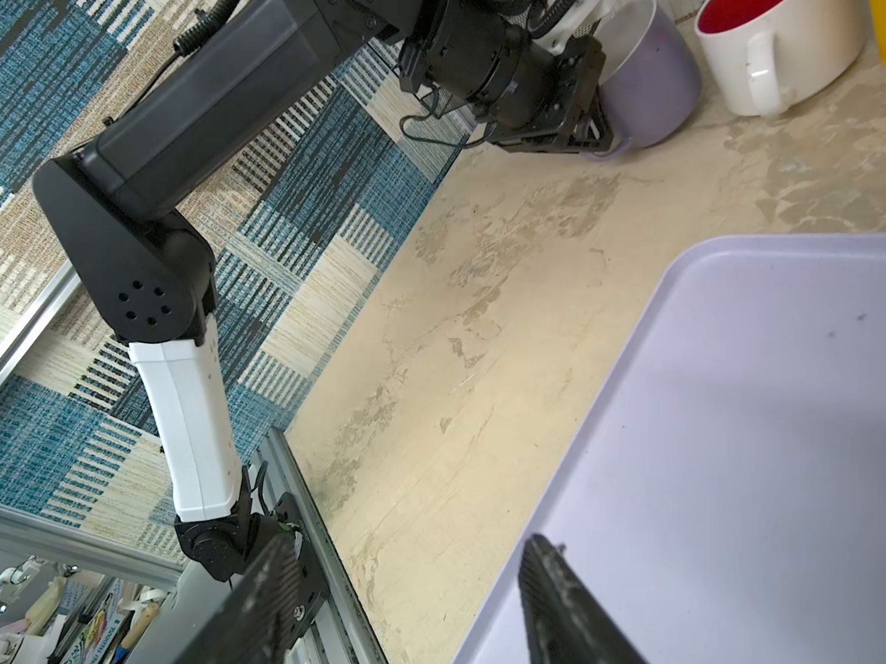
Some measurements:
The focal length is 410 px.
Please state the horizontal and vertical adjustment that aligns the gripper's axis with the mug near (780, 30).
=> 26.0 cm to the right / 13.5 cm up.
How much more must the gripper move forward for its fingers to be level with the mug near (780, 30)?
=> 27.0 cm.
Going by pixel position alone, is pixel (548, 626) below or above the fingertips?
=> Below.
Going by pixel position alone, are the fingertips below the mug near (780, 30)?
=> Yes.
